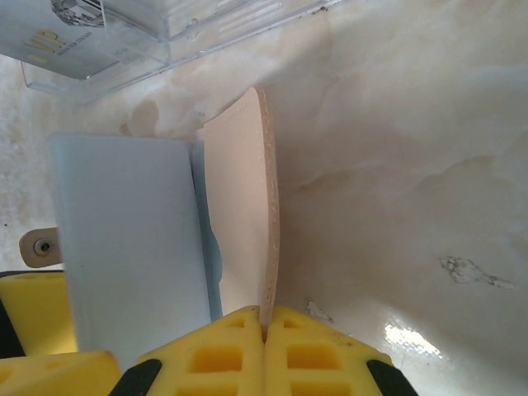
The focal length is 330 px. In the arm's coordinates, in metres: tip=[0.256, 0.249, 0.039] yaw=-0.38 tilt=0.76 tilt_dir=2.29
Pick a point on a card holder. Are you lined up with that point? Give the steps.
Card holder: pixel (132, 239)
Going straight down, the gripper lands at: (319, 291)
Offset right in the picture ≈ -0.050 m
Offset up in the picture ≈ 0.020 m
Picture right, in the arm's axes = (cos(yaw), sin(yaw)) = (cos(-0.38), sin(-0.38)) = (0.929, -0.371)
Picture up, in the arm's axes = (-sin(yaw), cos(yaw)) = (0.371, 0.929)
Move = offset right × picture right + offset up × picture up = -0.050 × (0.929, -0.371) + 0.020 × (0.371, 0.929) = (-0.039, 0.037) m
Target = tip + move = (0.256, 0.249) + (-0.039, 0.037) = (0.217, 0.286) m
Length of the move = √((-0.039)² + 0.037²) = 0.054 m
Lined up (within 0.02 m)? 0.054 ≥ 0.02, so no
